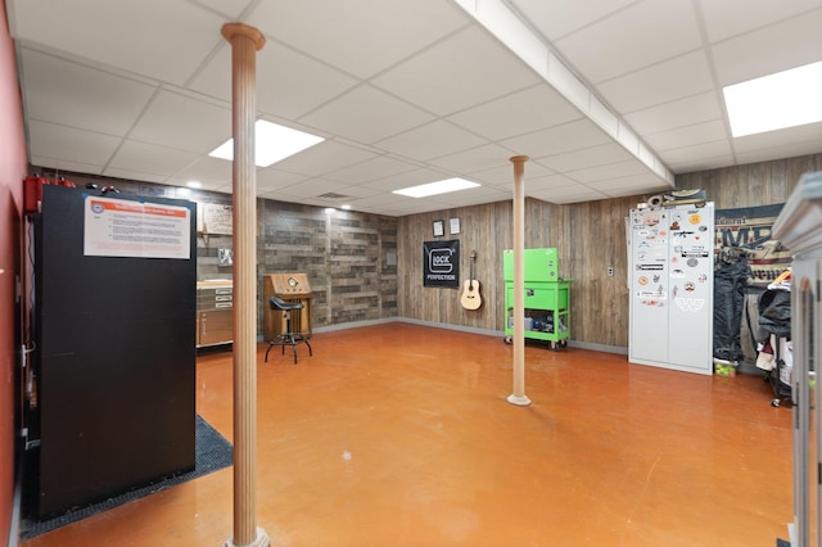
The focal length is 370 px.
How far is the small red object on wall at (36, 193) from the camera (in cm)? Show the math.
Edges: (22, 186), (75, 186)
Real size: about 30.5 cm
Size in pixels = 75 - 22 = 53 px
Depth = focal length * real size / size in pixels = 370 * 30.5 / 53 = 212.9 cm
